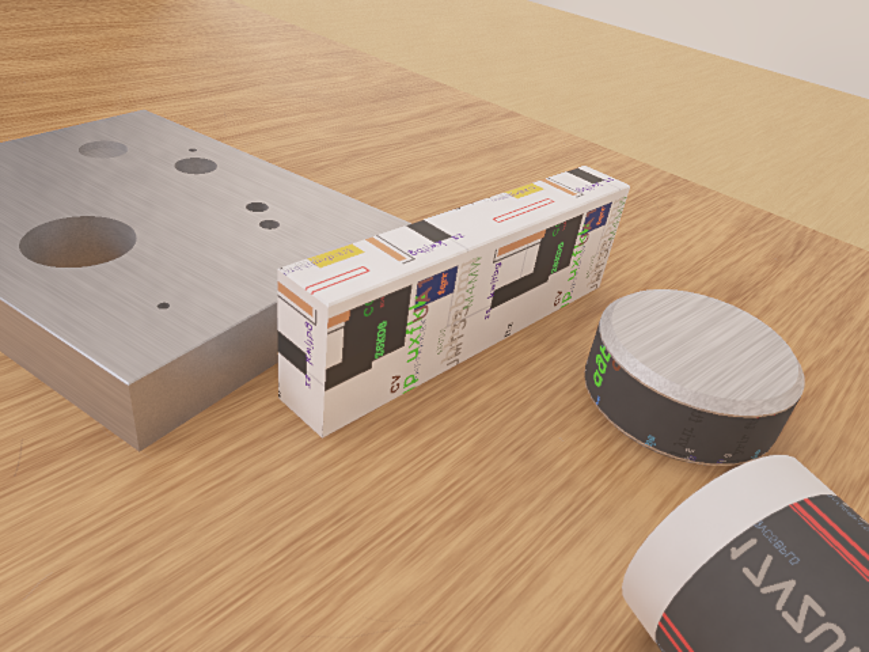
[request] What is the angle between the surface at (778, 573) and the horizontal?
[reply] ~33 degrees
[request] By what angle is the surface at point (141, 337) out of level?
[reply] ~0 degrees
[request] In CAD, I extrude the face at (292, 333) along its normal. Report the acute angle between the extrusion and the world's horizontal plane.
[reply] ~0 degrees
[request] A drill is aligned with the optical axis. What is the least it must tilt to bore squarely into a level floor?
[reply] ~55 degrees
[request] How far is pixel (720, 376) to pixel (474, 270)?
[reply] ~4 in
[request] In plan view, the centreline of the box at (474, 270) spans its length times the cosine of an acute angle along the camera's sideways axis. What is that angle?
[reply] ~45 degrees
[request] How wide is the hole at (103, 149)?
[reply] ~1 in
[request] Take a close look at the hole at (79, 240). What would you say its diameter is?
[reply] ~2 in
